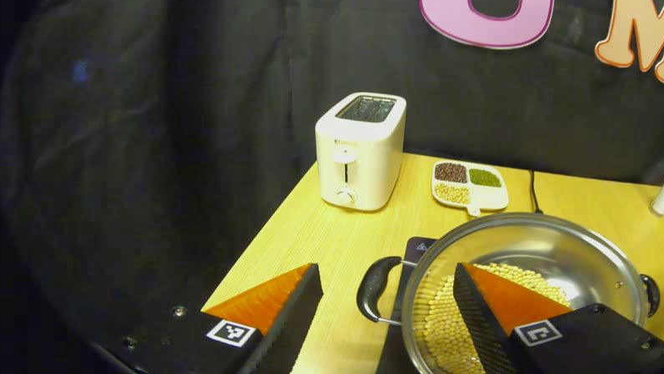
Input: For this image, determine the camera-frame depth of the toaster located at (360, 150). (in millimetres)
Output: The distance between the lens and the toaster located at (360, 150) is 373 millimetres.
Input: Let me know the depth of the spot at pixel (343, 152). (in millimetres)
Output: Relative to the camera, the spot at pixel (343, 152) sits at a depth of 384 millimetres.
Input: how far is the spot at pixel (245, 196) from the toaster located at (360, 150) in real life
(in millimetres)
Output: The Euclidean distance from the toaster located at (360, 150) to the spot at pixel (245, 196) measures 380 millimetres.
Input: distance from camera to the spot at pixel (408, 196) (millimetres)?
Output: The scene depth at the spot at pixel (408, 196) is 474 millimetres.
